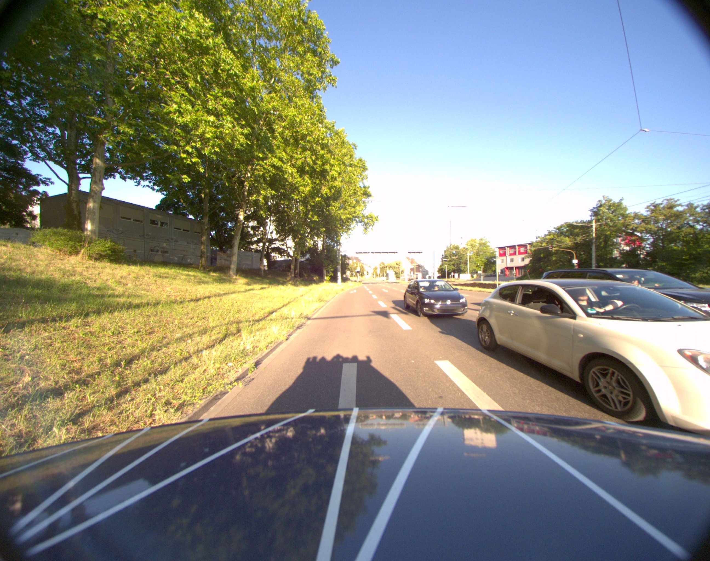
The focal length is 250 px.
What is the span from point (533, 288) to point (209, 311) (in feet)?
32.4

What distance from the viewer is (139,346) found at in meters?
5.20

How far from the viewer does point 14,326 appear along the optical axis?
4.70 metres

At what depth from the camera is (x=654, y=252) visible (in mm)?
36185

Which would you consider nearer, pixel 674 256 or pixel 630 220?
pixel 674 256

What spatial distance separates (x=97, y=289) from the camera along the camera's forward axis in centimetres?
810

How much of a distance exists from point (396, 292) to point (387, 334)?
18.6 meters

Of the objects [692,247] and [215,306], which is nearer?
[215,306]

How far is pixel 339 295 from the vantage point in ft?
79.2

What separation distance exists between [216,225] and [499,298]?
107ft

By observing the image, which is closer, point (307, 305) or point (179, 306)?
point (179, 306)

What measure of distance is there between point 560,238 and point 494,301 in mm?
58551

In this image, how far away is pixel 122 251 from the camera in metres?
11.9

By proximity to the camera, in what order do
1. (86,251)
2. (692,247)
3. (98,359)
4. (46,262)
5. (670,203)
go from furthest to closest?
1. (670,203)
2. (692,247)
3. (86,251)
4. (46,262)
5. (98,359)

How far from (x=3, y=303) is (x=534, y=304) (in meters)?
10.7

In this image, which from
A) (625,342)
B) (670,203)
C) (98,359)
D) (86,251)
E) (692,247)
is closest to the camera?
(625,342)

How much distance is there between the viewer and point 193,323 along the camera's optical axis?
7550 millimetres

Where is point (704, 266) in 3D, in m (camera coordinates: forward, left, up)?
(30.51, -42.64, 2.04)

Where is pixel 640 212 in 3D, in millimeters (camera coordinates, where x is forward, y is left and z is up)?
(36612, -41662, 10404)

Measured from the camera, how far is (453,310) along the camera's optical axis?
28.8 ft

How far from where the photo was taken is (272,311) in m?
11.6

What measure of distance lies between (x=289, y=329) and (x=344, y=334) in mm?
1719

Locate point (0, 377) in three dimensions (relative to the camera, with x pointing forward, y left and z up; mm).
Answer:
(3395, 4849, -1275)
